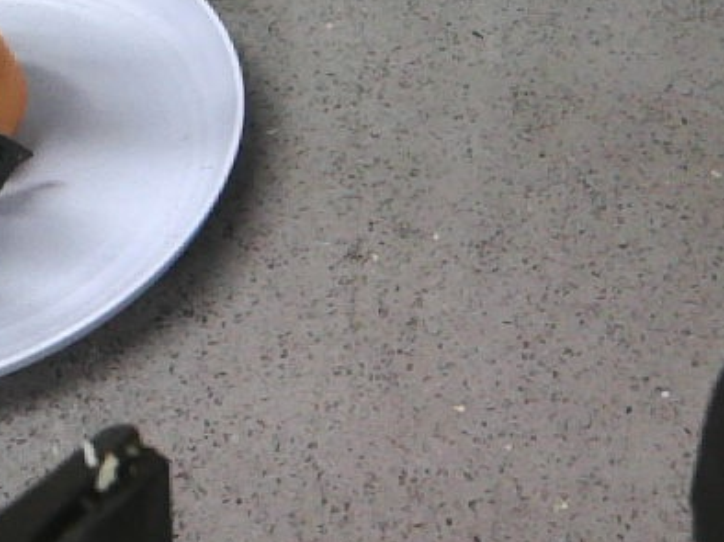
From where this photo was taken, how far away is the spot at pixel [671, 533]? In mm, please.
I'd estimate 287 mm.
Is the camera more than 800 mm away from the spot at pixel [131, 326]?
No.
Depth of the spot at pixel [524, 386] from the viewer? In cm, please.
It's roughly 31.3 cm from the lens.
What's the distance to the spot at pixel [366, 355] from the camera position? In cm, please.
It's about 31.9 cm away.
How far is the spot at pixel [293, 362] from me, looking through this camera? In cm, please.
31.7 cm, roughly.
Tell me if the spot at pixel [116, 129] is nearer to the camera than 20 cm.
No.
